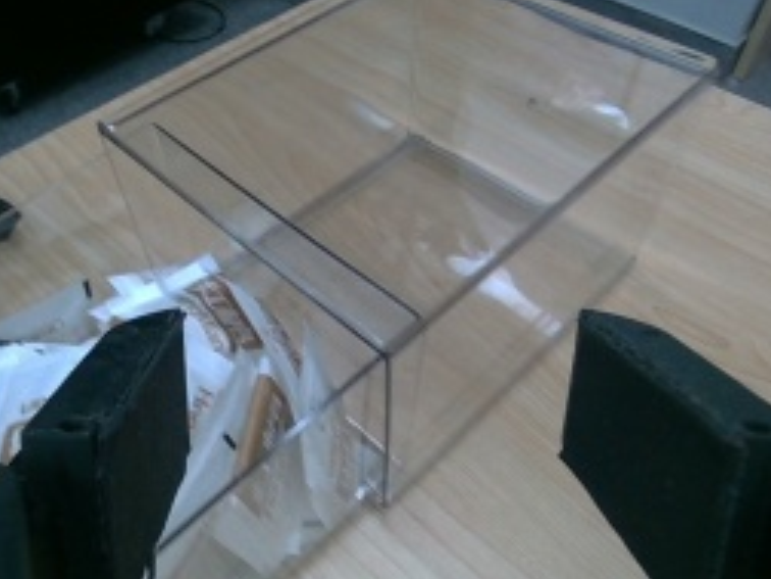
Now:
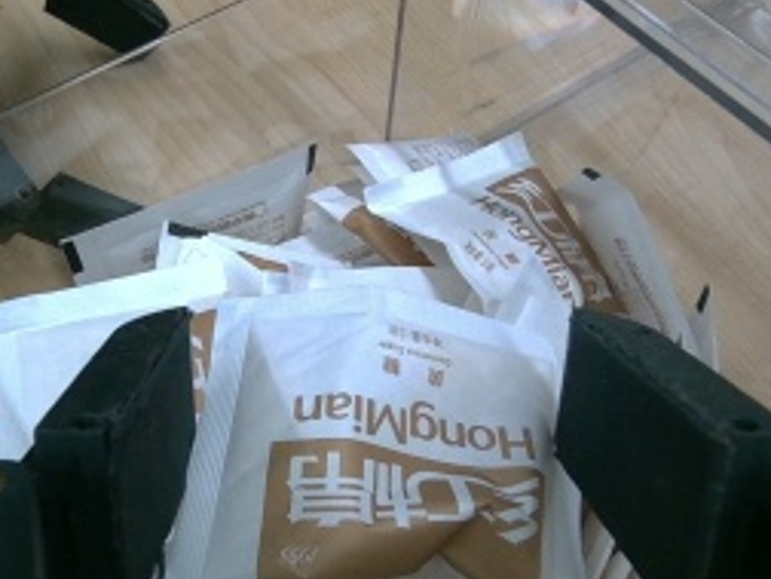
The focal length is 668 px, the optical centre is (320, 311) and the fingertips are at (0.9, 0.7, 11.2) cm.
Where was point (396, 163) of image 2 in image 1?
[138, 283]
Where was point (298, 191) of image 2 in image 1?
[83, 310]
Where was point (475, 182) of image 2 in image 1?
[180, 286]
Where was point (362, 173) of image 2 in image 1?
[116, 292]
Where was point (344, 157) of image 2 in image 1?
[108, 285]
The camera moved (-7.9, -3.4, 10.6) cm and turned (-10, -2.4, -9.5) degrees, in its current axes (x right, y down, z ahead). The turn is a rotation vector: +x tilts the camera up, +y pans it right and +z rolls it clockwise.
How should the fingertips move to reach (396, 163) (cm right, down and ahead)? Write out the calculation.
In image 1: (138, 283)
Lens distortion: small
Without the rotation = (138, 283) rotated by (10, 2.4, 9.5) degrees = (180, 137)
Parallax in x = 180 − 396 = -216 px
Pixels from centre = 180 − 320 = -140 px
Depth = (focal length × move right − pixels from centre × move ahead) / parallax = (668 × (-7.9) − (-140) × 10.6) / (-216) = (-5277.2 − (-1484)) / (-216) = -3793.2 / (-216) = 17.6 cm
Right of the camera = (x − centre x) × depth / focal length = (396 − 320) × 17.6 / 668 = 2.0 cm
Down from the camera = (y − centre y) × depth / focal length = (163 − 311) × 17.6 / 668 = -3.9 cm
From the fingertips = (right, down, depth) − fingertips = (2.0, -3.9, 17.6) − (0.9, 0.7, 11.2) = (1.1, -4.6, 6.4) cm
If I closed now, would that point be between the fingertips? no
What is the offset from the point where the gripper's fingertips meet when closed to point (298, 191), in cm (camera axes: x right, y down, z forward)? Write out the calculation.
In image 1: (83, 310)
Lens distortion: small
Without the rotation = (83, 310) rotated by (10, 2.4, 9.5) degrees = (123, 156)
Parallax in x = 123 − 298 = -175 px
Pixels from centre = 123 − 320 = -197 px
Depth = (focal length × move right − pixels from centre × move ahead) / parallax = (668 × (-7.9) − (-197) × 10.6) / (-175) = (-5277.2 − (-2088.2)) / (-175) = -3189 / (-175) = 18.2 cm
Right of the camera = (x − centre x) × depth / focal length = (298 − 320) × 18.2 / 668 = -0.6 cm
Down from the camera = (y − centre y) × depth / focal length = (191 − 311) × 18.2 / 668 = -3.3 cm
From the fingertips = (right, down, depth) − fingertips = (-0.6, -3.3, 18.2) − (0.9, 0.7, 11.2) = (-1.5, -4.0, 7.0) cm
If I closed now, would that point be between the fingertips? no
